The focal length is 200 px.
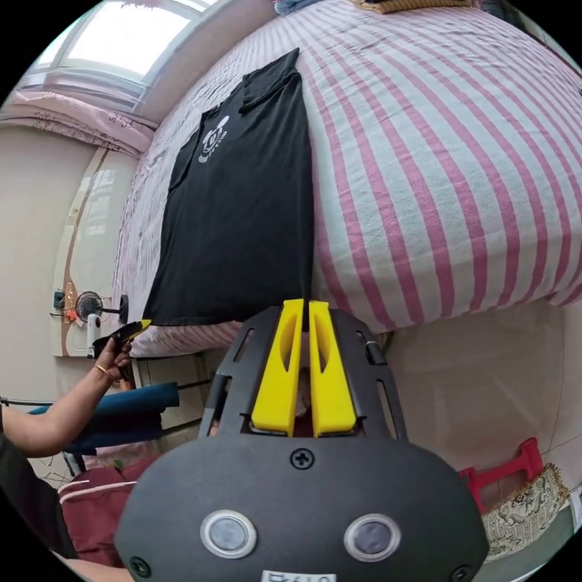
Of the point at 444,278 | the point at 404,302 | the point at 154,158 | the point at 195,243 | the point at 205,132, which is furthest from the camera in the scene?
the point at 154,158

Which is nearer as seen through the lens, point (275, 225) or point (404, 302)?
point (404, 302)

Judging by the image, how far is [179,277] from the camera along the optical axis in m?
0.522

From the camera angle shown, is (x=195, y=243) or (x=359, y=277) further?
(x=195, y=243)

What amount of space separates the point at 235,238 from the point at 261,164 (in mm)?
157

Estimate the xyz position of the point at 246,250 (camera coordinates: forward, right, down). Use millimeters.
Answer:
(337, -76, -70)

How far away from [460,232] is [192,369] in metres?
1.970

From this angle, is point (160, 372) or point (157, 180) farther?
point (160, 372)

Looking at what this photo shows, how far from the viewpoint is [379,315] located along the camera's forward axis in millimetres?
251

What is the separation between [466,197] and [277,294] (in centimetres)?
26.6

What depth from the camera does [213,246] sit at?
16.10 inches

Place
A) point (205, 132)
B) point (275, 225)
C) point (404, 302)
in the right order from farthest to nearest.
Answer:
point (205, 132) → point (275, 225) → point (404, 302)

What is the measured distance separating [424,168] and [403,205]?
0.182 ft

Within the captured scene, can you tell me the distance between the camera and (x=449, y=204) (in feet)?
0.511

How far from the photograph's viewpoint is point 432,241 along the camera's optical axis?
173mm

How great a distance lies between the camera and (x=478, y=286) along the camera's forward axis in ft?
0.548

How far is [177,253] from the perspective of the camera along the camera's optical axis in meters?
0.569

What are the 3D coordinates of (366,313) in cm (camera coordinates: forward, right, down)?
(25.7, 10.2, 3.0)

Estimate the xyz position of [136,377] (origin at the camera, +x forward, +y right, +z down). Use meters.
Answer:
(1.157, -1.161, 0.616)

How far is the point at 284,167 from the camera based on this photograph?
31.3cm

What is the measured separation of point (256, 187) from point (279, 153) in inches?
3.09

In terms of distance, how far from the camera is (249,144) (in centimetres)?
39.6

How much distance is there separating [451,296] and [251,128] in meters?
0.536
